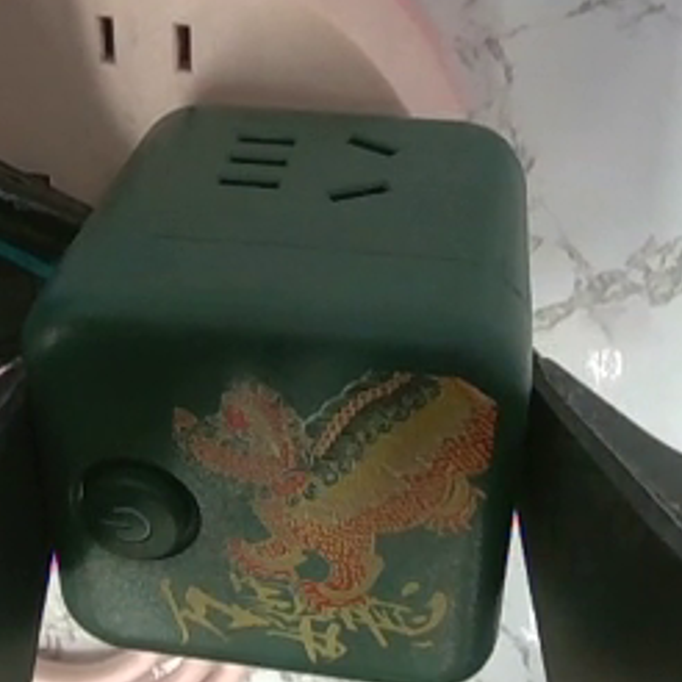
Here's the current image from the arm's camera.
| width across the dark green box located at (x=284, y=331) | 0.055 m |
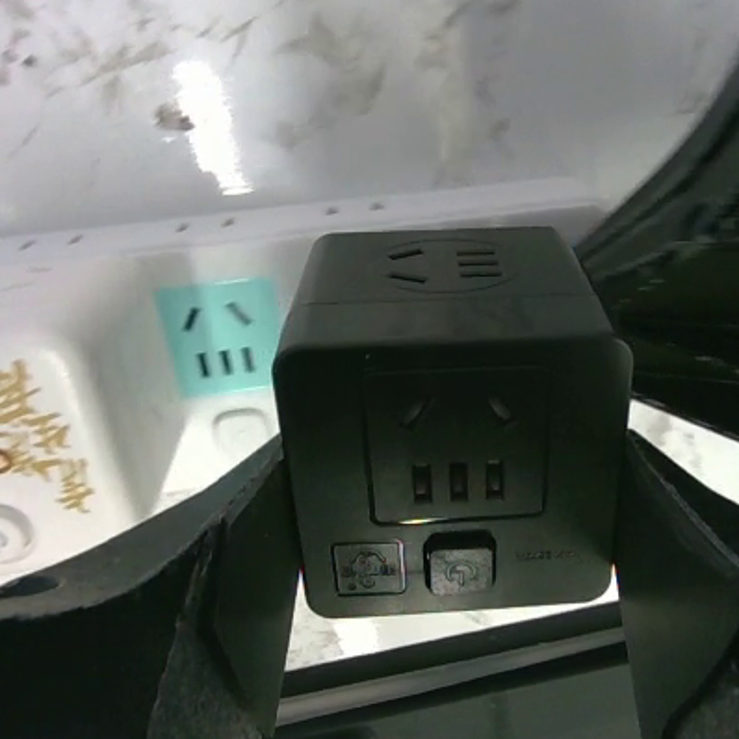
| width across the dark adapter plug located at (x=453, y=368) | 0.057 m |
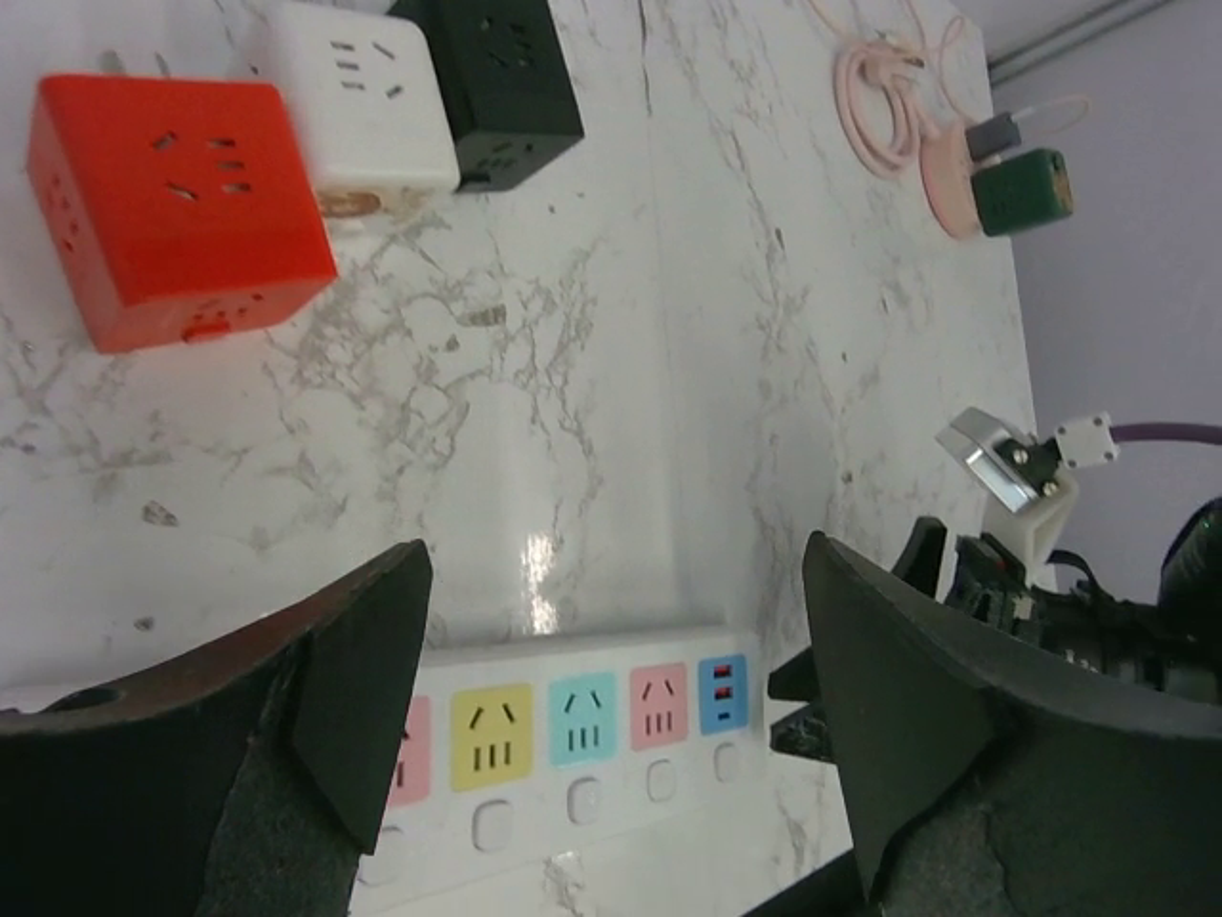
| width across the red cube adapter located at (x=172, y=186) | 0.074 m |
